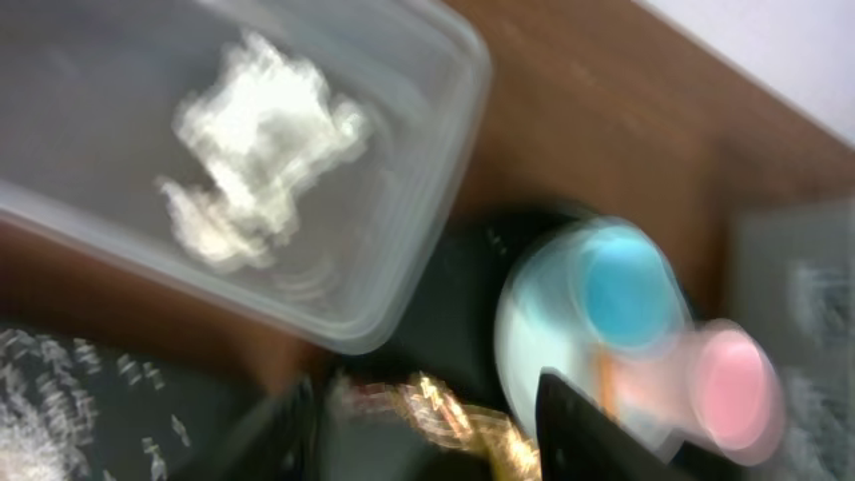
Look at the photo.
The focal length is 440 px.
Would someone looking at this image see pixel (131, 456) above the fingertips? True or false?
false

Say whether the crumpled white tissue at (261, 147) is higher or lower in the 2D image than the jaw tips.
higher

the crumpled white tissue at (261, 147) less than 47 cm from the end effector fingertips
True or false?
true

